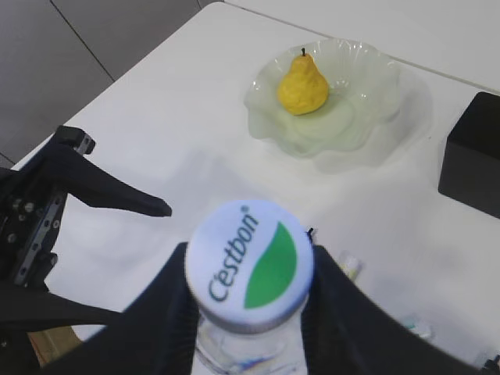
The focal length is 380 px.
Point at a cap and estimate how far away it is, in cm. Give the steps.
Pixel: (251, 263)
Edge pixels: (249, 200), (249, 333)
Size in pixels = 333 − 200 = 133 px
Real size ≈ 3.2 cm
Depth = focal length × real size ÷ size in pixels = 380 × 3.2 ÷ 133 = 9.1 cm
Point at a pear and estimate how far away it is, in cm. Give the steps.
Pixel: (302, 89)
Edge pixels: (280, 102), (318, 71)
Size in pixels = √((318 − 280)² + (102 − 71)²) = 49 px
Real size ≈ 7.1 cm
Depth = focal length × real size ÷ size in pixels = 380 × 7.1 ÷ 49 = 55.1 cm
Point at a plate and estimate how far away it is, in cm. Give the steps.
Pixel: (362, 76)
Edge pixels: (246, 107), (397, 86)
Size in pixels = √((397 − 246)² + (107 − 86)²) = 152 px
Real size ≈ 21.3 cm
Depth = focal length × real size ÷ size in pixels = 380 × 21.3 ÷ 152 = 53.2 cm
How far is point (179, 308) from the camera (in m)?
0.08
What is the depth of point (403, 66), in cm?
59.7
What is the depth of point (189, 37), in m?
0.82
